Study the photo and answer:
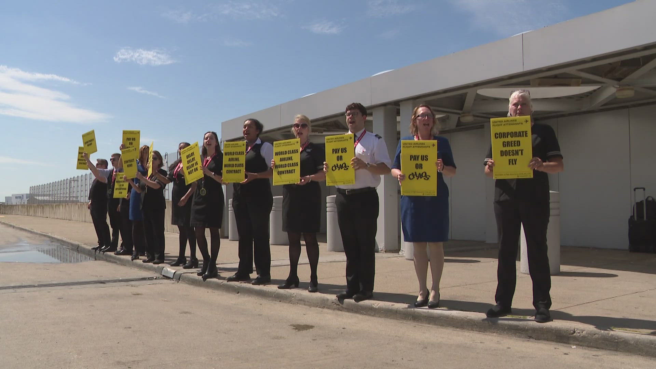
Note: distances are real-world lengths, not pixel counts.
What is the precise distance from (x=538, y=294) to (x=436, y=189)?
1.31 m

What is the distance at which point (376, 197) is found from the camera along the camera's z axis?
231 inches

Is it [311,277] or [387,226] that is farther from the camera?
[387,226]

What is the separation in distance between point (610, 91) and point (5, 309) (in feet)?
34.4

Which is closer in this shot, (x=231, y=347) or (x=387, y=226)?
(x=231, y=347)

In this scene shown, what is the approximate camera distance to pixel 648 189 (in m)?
11.1

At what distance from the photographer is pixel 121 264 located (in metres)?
10.3

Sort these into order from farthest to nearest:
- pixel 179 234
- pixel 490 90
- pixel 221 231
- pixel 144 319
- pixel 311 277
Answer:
pixel 221 231 > pixel 490 90 > pixel 179 234 > pixel 311 277 > pixel 144 319

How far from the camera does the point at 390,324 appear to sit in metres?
5.24

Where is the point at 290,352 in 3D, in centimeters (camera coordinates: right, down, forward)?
(-29, 131, 419)

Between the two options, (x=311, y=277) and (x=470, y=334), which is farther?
(x=311, y=277)

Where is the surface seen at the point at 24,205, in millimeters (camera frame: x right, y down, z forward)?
(-28419, 1965, 50188)

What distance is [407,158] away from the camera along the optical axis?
5.19 meters

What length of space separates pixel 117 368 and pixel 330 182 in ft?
9.34

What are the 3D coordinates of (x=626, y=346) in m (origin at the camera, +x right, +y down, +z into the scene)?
(2.29, 1.24, 4.12)

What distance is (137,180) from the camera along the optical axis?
1024cm

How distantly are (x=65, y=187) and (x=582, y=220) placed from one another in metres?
31.7

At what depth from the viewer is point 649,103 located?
1106 cm

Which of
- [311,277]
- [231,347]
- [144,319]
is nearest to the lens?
[231,347]

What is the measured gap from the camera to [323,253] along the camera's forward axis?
11.4 meters

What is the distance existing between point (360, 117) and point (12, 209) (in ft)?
198

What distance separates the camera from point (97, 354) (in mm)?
4133

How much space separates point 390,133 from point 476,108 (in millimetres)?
2460
